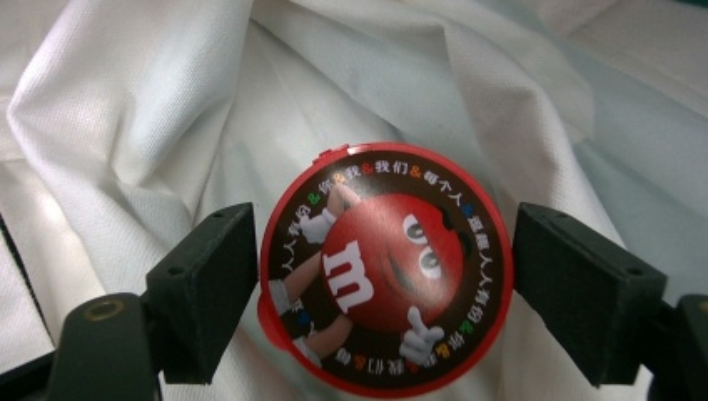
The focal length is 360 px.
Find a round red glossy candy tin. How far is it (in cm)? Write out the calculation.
Pixel: (386, 269)
Edge pixels: (261, 270), (511, 270)
Size in pixels = 511 - 261 = 250 px
True size ≈ 6.3 cm
Distance = focal length * true size / size in pixels = 360 * 6.3 / 250 = 9.1 cm
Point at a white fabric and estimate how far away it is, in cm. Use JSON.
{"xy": [177, 101], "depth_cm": 13.6}
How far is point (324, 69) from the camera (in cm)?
17.2
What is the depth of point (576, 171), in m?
0.10
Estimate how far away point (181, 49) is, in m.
0.14
